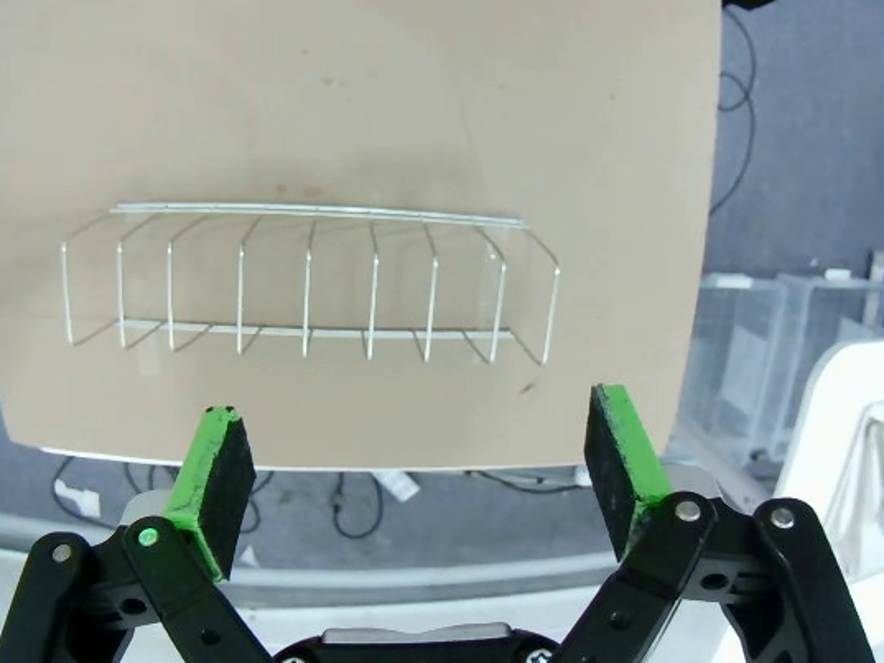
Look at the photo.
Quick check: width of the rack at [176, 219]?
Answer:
around 11.0cm
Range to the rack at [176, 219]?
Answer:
around 40.6cm
